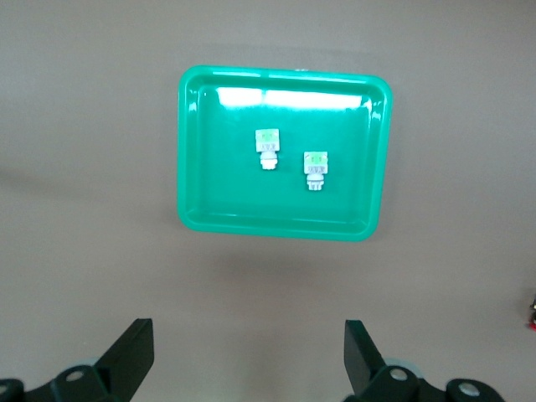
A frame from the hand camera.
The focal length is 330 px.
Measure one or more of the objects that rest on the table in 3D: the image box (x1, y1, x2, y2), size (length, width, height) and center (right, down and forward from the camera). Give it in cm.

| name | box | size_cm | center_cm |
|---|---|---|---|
| green plastic tray | [178, 66, 392, 241] | [32.8, 26.1, 2.8] | [2.2, -7.3, 53.0] |

